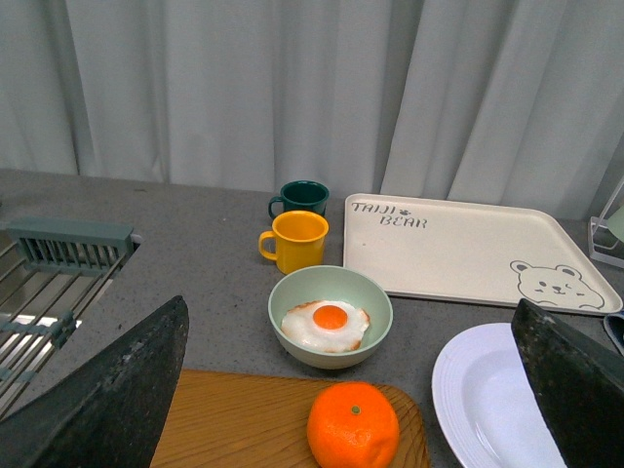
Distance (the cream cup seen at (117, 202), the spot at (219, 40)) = Not in this picture
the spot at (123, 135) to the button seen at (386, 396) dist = Not in frame
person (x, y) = Not found
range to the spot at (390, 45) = 604 millimetres
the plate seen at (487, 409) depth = 382 millimetres
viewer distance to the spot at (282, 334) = 378 millimetres
